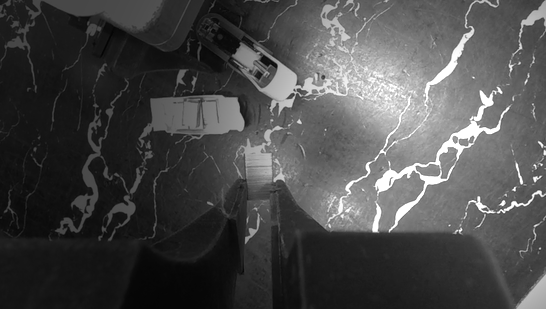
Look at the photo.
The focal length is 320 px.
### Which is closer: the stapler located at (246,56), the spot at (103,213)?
The stapler located at (246,56).

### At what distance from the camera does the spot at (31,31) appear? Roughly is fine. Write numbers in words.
Twelve inches.

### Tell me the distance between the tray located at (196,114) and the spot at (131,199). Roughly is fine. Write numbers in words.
Four inches.

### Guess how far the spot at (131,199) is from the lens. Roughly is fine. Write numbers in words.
Twelve inches.

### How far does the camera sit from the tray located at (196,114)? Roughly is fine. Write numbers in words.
Eleven inches.

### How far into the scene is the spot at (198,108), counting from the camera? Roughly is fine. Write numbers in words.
Ten inches.

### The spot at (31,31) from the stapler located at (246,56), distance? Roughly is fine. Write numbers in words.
Eight inches.

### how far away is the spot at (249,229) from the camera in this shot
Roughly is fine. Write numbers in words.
Eleven inches.

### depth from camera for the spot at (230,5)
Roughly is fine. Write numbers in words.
Ten inches.

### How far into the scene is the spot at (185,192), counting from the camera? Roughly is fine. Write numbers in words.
Twelve inches.

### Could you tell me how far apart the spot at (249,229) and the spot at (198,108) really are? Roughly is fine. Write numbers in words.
Five inches.

